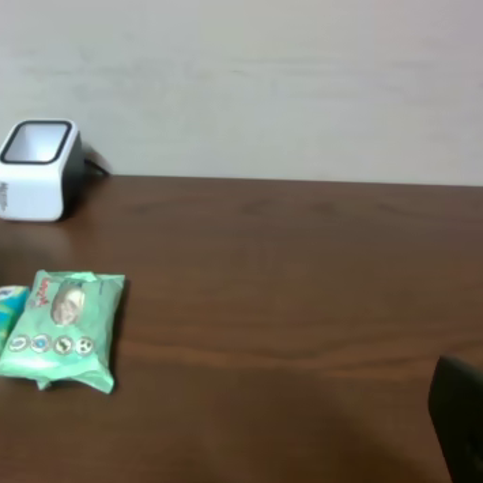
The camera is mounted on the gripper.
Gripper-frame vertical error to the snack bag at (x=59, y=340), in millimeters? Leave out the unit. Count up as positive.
-114
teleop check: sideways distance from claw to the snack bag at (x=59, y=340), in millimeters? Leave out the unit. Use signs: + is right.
-94
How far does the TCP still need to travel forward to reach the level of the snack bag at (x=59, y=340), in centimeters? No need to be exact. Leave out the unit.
17
